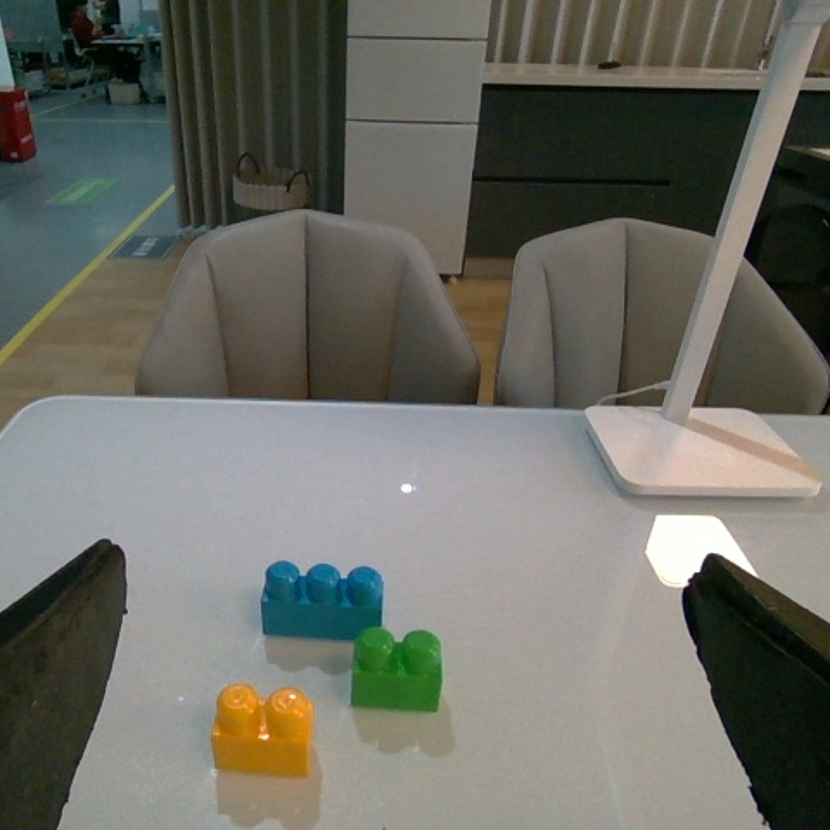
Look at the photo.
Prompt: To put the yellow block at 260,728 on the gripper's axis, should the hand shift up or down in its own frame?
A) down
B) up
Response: A

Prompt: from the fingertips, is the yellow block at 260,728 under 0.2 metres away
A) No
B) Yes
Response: A

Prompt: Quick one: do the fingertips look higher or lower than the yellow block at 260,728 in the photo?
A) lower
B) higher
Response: B

